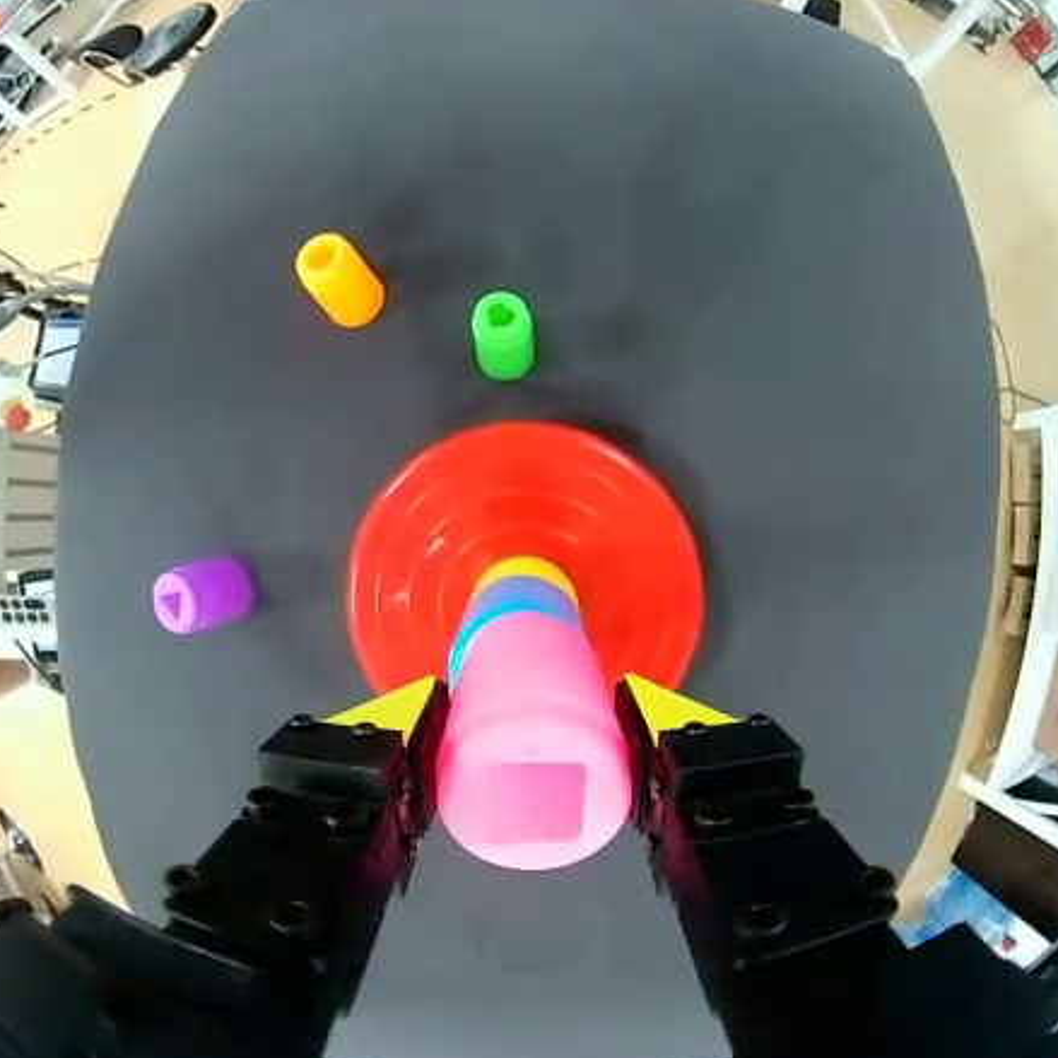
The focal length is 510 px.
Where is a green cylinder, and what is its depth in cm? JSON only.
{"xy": [500, 316], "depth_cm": 20.4}
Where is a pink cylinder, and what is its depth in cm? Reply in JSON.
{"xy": [533, 750], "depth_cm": 7.4}
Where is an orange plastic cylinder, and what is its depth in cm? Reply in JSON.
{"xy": [333, 273], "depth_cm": 19.7}
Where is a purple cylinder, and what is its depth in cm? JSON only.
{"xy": [206, 594], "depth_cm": 20.4}
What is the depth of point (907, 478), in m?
0.258
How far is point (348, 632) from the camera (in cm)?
24.7
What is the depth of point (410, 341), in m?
0.249
